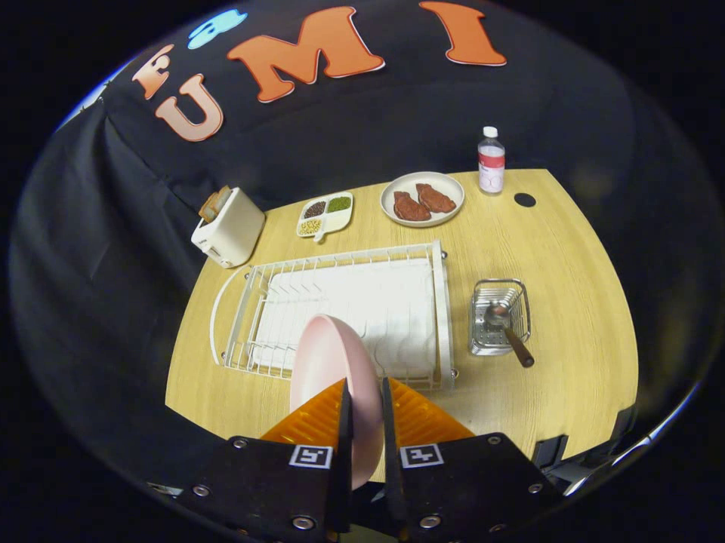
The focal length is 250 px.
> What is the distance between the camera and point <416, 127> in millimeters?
Around 526mm.
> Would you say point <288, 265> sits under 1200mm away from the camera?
Yes.
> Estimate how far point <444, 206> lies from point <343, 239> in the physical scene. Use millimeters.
Around 242mm.
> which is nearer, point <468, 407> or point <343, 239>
Point <468, 407>.
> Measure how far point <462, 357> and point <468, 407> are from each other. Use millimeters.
Around 92mm.
